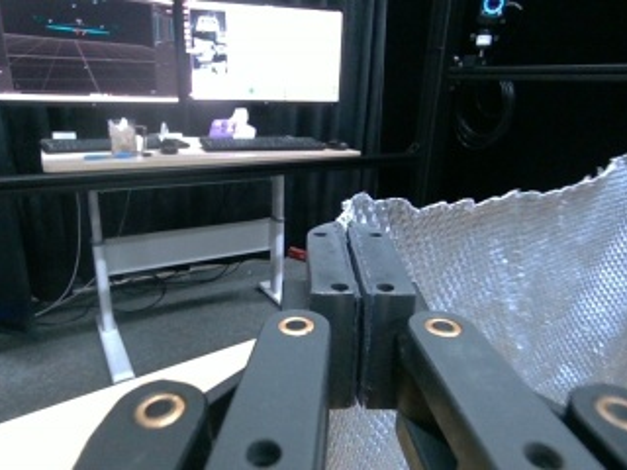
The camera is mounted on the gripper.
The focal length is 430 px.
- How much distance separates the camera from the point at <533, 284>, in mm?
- 204 mm
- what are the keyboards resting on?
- the keyboards are on the desk at the back, below the screens.
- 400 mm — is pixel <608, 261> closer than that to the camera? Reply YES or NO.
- YES
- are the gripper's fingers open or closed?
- closed together
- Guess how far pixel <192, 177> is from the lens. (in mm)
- 1103 mm
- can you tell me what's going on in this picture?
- a dark gripper is in front of a silvery, bubbly-textured sheet on a pale surface, with a desk, keyboards and two lit monitors in front of black curtains behind it.
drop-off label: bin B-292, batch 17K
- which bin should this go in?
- bin B-292
